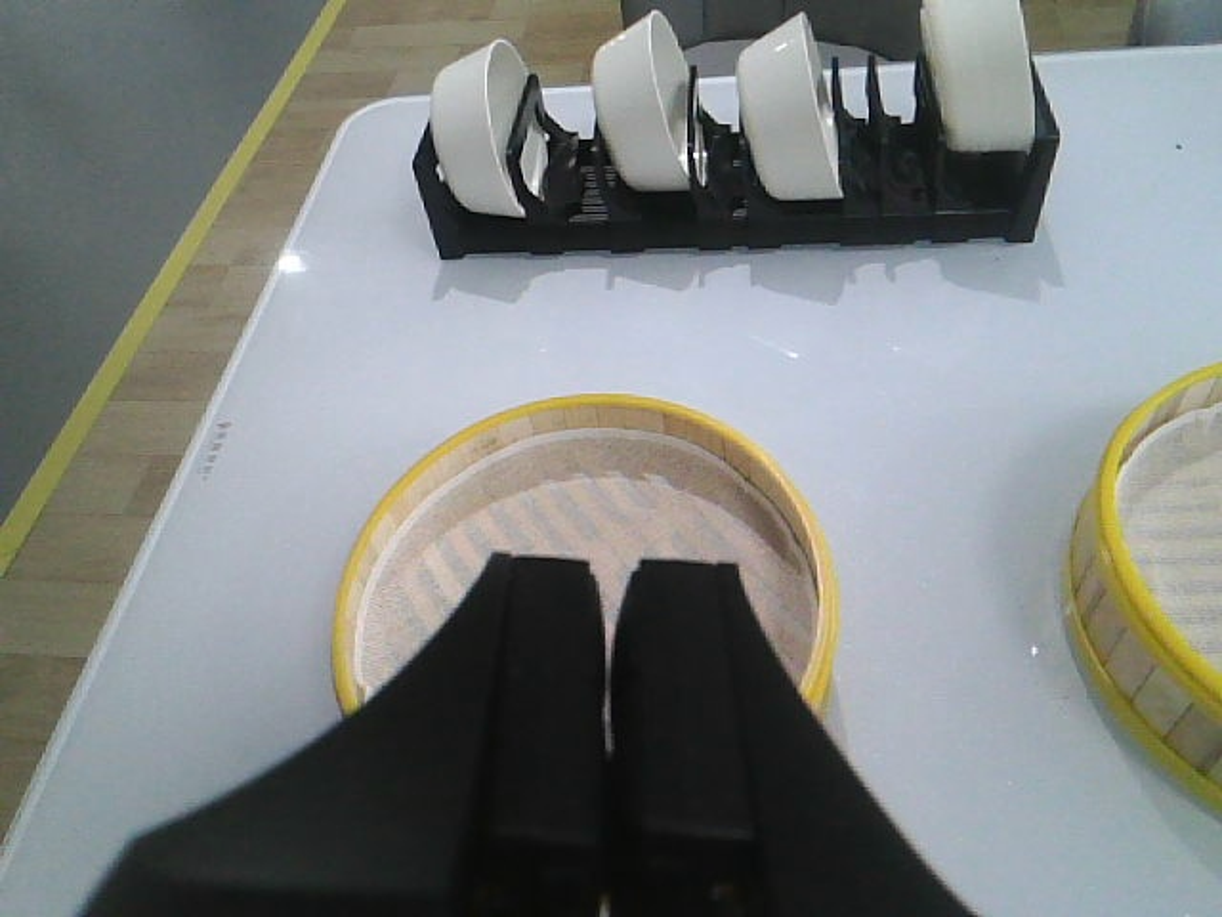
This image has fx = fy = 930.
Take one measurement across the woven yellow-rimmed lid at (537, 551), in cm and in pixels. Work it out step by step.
True span ≈ 21.3 cm
Endpoints: (352, 554), (825, 547)
Span in pixels = √((825 − 352)² + (554 − 547)²) = 473 px
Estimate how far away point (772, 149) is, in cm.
58.7
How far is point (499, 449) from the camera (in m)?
0.488
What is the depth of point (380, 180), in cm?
73.5
